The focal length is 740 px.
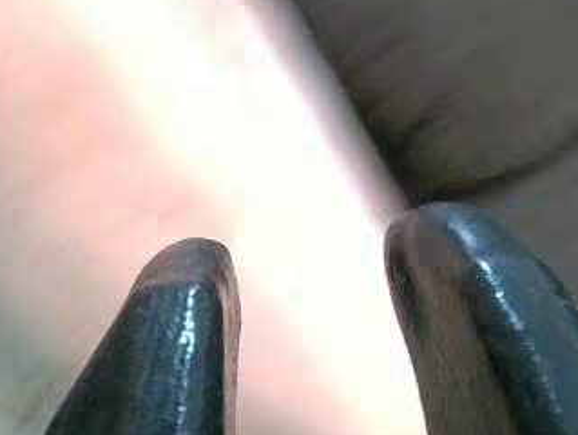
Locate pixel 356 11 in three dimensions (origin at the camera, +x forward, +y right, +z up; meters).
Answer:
(0.376, 0.033, 0.103)

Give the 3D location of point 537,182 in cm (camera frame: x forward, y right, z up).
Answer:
(41.1, 13.7, 1.9)

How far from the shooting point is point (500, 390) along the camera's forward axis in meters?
0.06

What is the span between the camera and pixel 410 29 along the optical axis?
0.37 metres

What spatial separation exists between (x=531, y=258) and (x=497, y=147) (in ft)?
1.05

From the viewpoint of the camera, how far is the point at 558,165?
1.342ft

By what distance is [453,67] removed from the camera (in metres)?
0.37

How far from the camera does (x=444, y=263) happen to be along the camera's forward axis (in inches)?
3.11

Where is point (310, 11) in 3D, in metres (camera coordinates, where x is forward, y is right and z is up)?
(0.392, 0.010, 0.108)

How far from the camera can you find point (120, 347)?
0.07 m

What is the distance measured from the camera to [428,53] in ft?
1.20

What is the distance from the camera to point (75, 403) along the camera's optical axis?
6.2 centimetres

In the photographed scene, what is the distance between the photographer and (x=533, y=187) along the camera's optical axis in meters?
0.41
